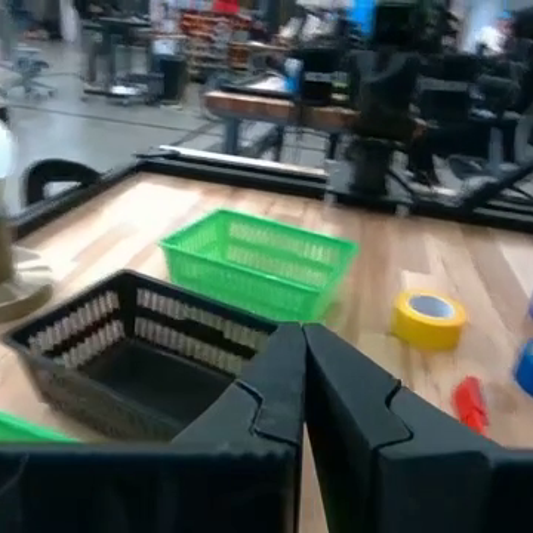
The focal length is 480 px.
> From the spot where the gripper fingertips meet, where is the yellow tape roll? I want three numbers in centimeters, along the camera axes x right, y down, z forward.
(14.5, 2.0, 32.9)
